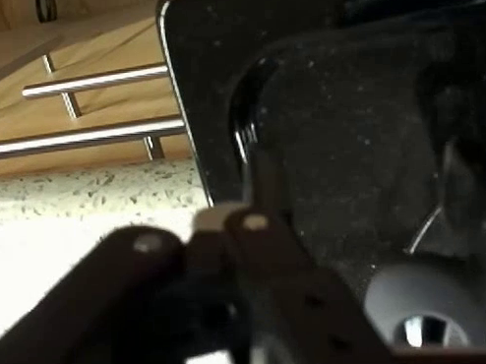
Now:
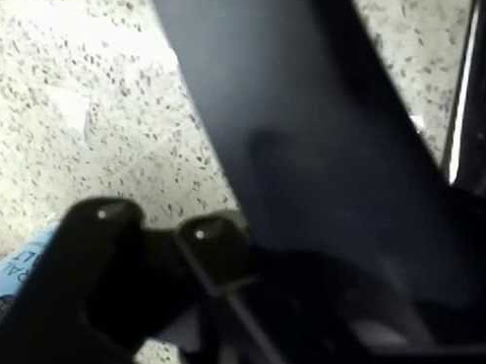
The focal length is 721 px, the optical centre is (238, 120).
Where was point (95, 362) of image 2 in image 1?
on the gripper
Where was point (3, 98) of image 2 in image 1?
out of view
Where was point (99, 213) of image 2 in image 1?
moved
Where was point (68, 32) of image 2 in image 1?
out of view
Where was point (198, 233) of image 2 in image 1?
on the gripper
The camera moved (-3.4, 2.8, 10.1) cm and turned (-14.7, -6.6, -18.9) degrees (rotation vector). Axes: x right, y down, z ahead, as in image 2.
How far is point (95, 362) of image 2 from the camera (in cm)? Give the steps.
Match in image 1: it moves with the camera, so can't triangulate
Depth ~ 9.3 cm
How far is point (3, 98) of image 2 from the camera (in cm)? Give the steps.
Match in image 1: out of view, so can't triangulate
Depth ~ 38.1 cm
